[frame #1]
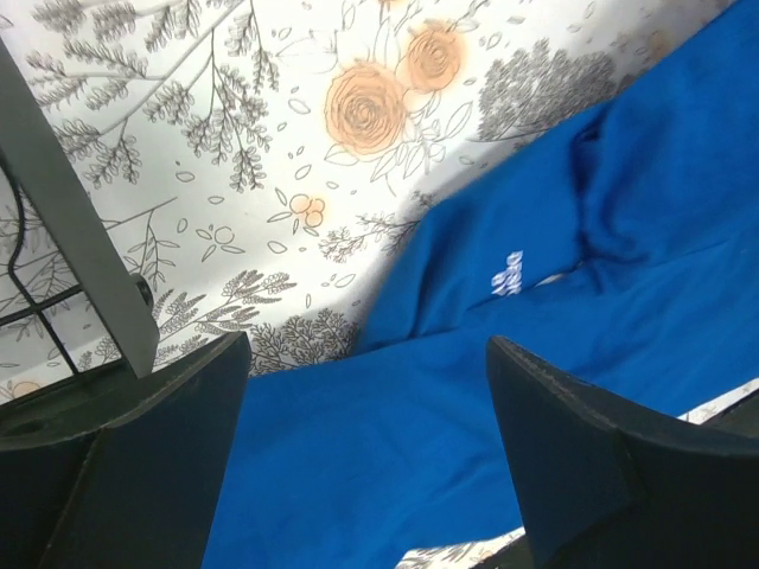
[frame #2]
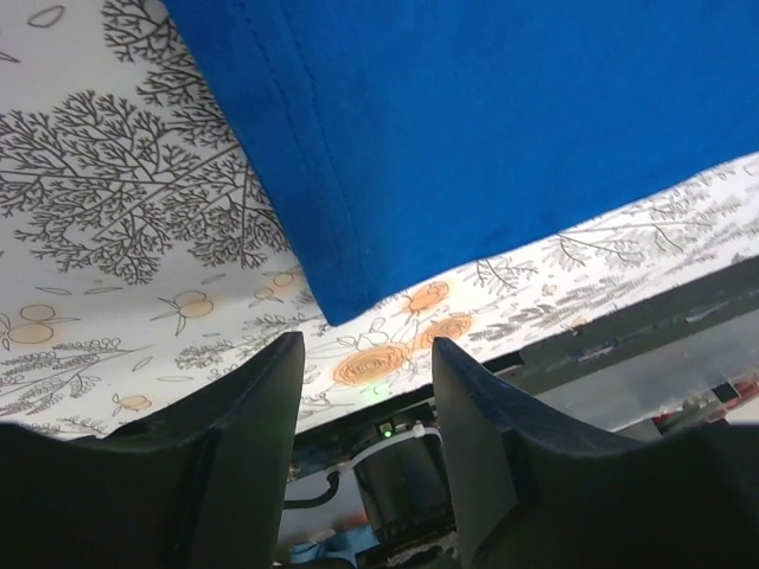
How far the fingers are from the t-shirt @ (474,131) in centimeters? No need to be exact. 7
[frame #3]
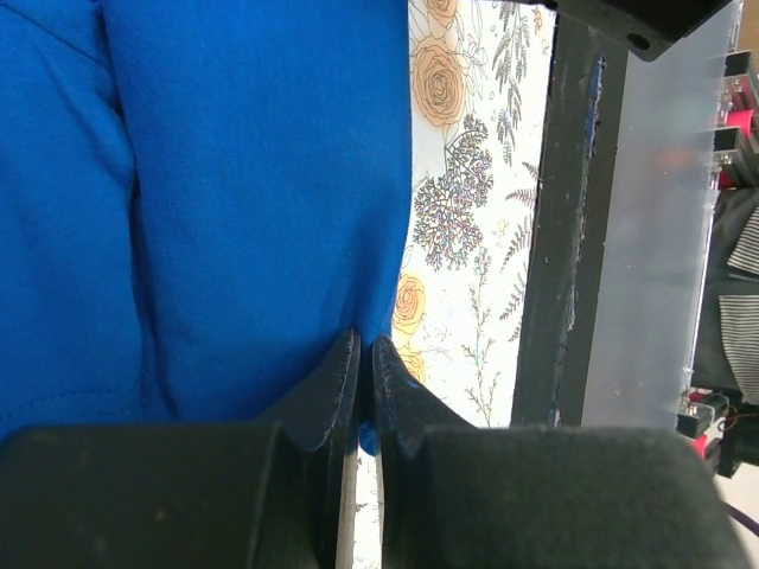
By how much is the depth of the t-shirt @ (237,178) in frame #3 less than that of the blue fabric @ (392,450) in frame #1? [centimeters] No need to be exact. 14
